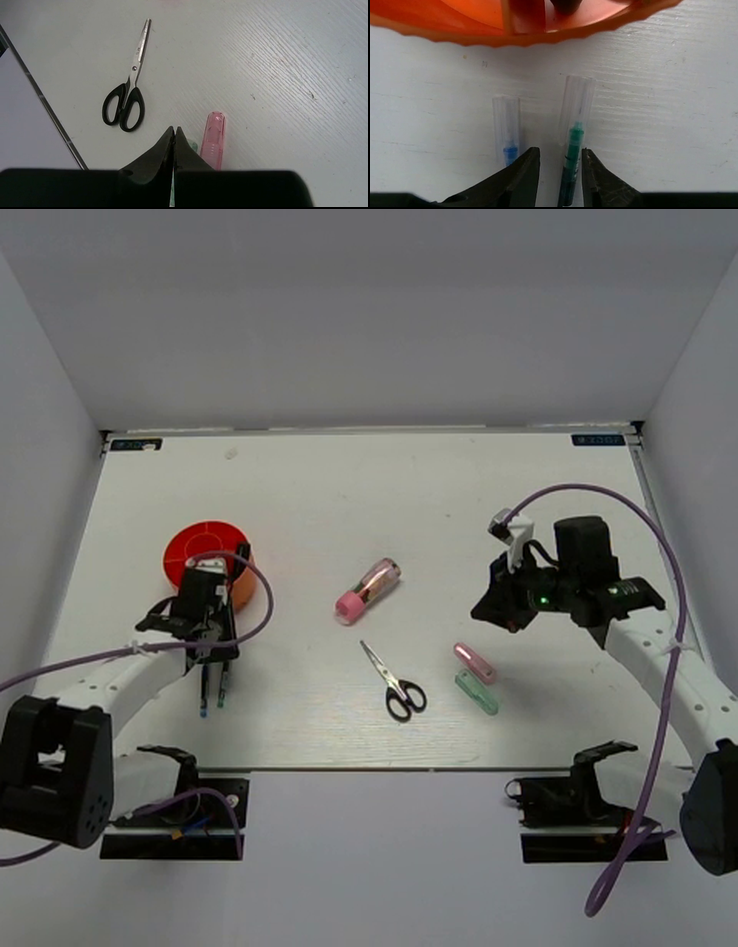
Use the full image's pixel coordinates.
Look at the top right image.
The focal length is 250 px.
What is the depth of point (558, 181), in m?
0.166
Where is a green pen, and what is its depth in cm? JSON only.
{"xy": [568, 187], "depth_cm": 15.9}
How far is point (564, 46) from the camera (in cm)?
13.8
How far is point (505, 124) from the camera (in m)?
0.153
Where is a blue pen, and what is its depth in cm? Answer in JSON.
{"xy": [506, 133], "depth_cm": 15.5}
